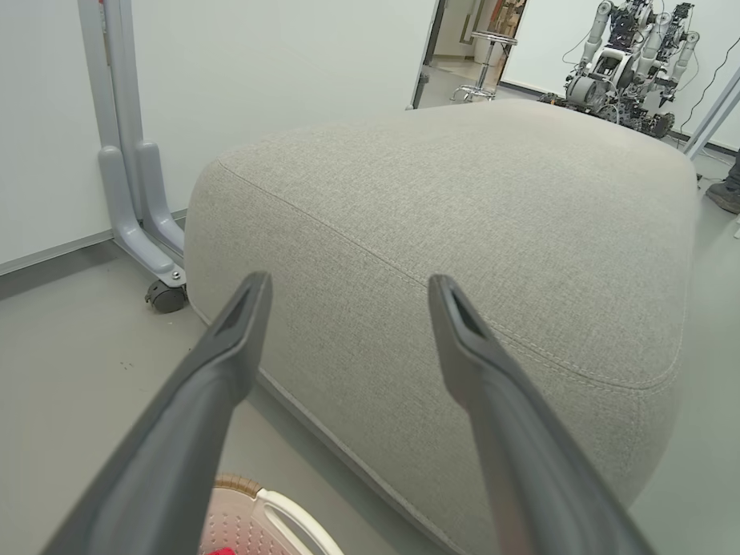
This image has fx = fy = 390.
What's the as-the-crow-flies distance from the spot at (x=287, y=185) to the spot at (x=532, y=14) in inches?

163.9

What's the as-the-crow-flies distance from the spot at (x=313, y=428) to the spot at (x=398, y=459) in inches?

5.6

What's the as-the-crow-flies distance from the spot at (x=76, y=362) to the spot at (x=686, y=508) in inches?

36.4

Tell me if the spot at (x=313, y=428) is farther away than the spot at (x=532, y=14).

No

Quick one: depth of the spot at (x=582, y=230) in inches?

15.8

